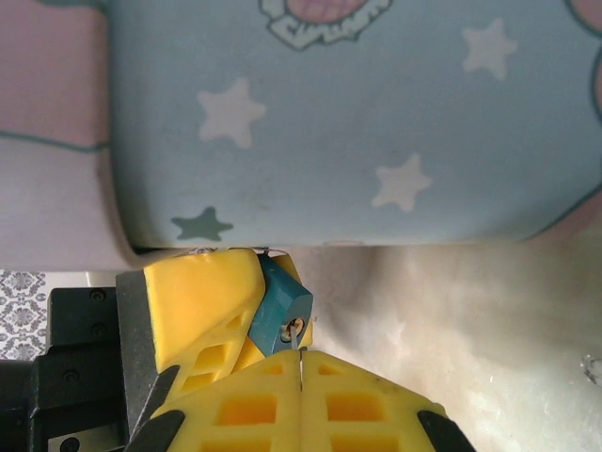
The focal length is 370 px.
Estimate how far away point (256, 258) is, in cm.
11.2
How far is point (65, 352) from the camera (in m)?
0.14
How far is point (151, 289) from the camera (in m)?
0.11
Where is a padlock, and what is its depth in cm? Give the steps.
Position in the image: (280, 309)
Endpoints: (260, 304), (310, 311)
Apparent size = sqrt((310 - 260)**2 + (311 - 304)**2) = 50 px
Physical size ~ 1.6 cm
Distance = focal length * physical size / apparent size = 370 * 1.6 / 50 = 11.8 cm
